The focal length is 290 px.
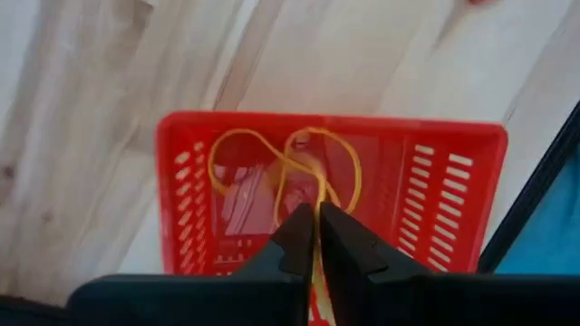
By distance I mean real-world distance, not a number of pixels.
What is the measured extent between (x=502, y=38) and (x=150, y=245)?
0.26 m

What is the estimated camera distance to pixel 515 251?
0.24 metres

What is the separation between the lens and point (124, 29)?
144mm

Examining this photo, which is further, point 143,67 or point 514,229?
point 514,229

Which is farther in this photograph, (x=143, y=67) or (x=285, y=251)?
(x=143, y=67)

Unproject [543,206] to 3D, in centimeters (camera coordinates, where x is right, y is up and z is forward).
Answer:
(20.3, -3.3, 23.4)

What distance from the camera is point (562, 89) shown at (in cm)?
20.8

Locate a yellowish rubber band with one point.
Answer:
(242, 155)

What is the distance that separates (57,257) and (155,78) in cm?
11.9

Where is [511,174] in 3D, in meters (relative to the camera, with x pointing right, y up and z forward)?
(0.167, -0.007, 0.221)

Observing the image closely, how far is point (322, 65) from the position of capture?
169mm

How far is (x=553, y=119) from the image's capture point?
214mm

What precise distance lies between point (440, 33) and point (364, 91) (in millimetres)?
59

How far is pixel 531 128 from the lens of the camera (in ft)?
0.70

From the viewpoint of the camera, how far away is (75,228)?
0.545 feet

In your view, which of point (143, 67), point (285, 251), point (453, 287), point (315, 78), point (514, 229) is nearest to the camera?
point (453, 287)

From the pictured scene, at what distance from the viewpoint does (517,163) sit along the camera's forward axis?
219 mm

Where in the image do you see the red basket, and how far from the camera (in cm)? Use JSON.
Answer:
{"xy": [435, 172], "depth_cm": 17.8}

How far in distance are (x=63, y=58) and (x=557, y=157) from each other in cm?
32.8
